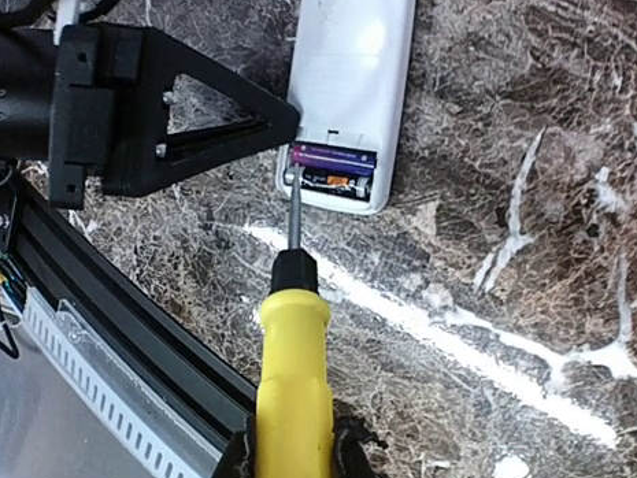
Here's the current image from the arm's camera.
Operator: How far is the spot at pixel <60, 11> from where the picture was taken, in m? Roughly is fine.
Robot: 0.14
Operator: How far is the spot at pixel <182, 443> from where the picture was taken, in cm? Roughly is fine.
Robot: 28
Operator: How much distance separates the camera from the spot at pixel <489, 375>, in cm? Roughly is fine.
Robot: 19
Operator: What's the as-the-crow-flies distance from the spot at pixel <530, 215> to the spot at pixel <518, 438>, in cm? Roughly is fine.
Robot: 10
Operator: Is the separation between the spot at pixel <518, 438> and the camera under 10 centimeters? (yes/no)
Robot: No.
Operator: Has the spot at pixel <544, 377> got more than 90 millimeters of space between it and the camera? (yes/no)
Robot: Yes.
